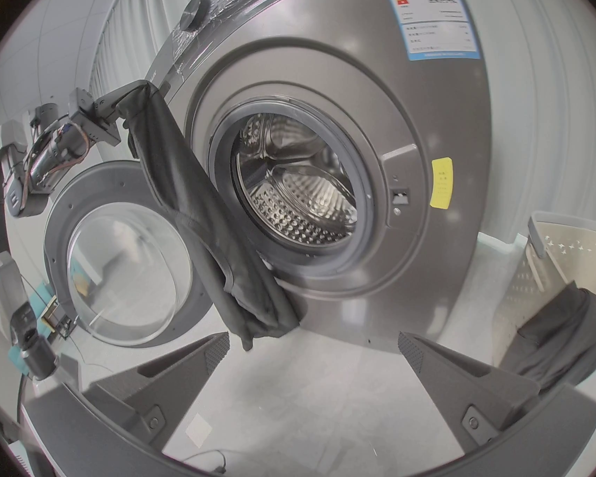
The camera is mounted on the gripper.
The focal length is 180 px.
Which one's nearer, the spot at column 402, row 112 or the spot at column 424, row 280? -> The spot at column 402, row 112 is nearer.
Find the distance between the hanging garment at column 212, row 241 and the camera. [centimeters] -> The depth is 25.5 cm.
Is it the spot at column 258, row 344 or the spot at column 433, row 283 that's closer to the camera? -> The closer one is the spot at column 433, row 283.
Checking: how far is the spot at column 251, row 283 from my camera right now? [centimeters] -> That's 33.1 cm.
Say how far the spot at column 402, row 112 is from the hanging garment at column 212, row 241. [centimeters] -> 28.3 cm
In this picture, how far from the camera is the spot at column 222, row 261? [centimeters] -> Estimated at 27.8 cm.
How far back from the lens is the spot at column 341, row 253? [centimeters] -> 29.8 cm or so.
